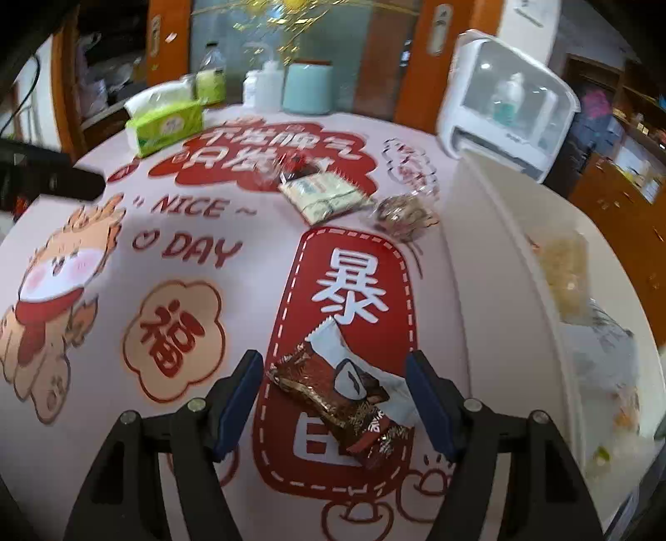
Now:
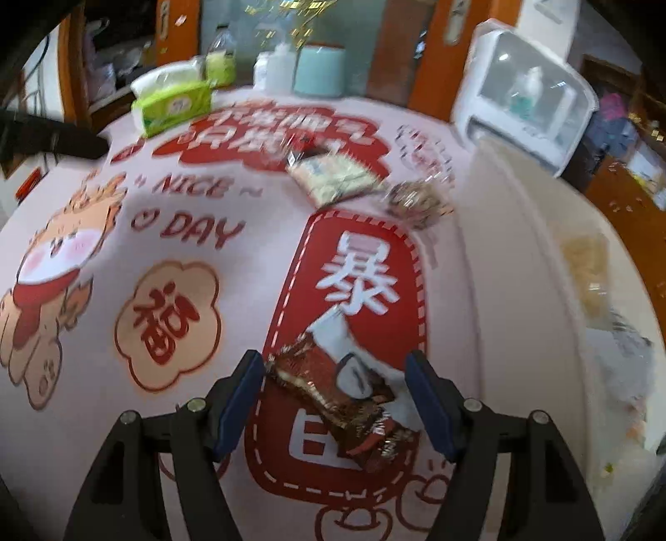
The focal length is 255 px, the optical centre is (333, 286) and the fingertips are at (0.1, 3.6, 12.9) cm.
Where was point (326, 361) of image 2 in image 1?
[324, 367]
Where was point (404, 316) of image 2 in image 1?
[394, 324]
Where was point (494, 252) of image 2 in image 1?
[476, 261]
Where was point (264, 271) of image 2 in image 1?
[262, 286]
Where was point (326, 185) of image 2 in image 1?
[317, 203]
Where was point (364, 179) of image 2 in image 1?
[353, 195]
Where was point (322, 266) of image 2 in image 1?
[316, 281]
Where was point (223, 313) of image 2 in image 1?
[226, 328]
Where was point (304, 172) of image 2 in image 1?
[295, 191]
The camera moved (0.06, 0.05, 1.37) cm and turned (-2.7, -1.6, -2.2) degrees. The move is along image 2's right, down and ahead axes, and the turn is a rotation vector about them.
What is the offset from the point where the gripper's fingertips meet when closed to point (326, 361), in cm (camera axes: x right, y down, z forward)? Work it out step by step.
Match in image 1: (324, 367)
Lens distortion: small
Corrected for the turn = (324, 367) rotated by (2.7, 1.6, 2.2) degrees = (328, 354)
Disparity in y = 354 − 361 = -7 px, too small to triangulate
Estimated depth ≈ 12.4 cm
Right of the camera = (x − centre x) × depth ÷ focal length = (326 − 333) × 12.4 ÷ 255 = -0.3 cm
Down from the camera = (y − centre y) × depth ÷ focal length = (361 − 286) × 12.4 ÷ 255 = 3.6 cm
From the fingertips = (right, down, depth) − fingertips = (-0.3, 3.6, 12.4) − (0.1, 3.6, 12.9) = (-0.4, 0.0, -0.5) cm
Between the fingers? yes
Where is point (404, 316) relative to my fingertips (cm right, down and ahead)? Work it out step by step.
Match in image 1: (394, 324)
Lens distortion: small
Corrected for the turn = (394, 324) rotated by (2.7, 1.6, 2.2) degrees = (400, 314)
Disparity in x = 400 − 404 = -4 px, too small to triangulate
Estimated depth ≈ 16.1 cm
Right of the camera = (x − centre x) × depth ÷ focal length = (404 − 333) × 16.1 ÷ 255 = 4.5 cm
Down from the camera = (y − centre y) × depth ÷ focal length = (316 − 286) × 16.1 ÷ 255 = 1.9 cm
From the fingertips = (right, down, depth) − fingertips = (4.5, 1.9, 16.1) − (0.1, 3.6, 12.9) = (4.4, -1.7, 3.2) cm
Between the fingers? no
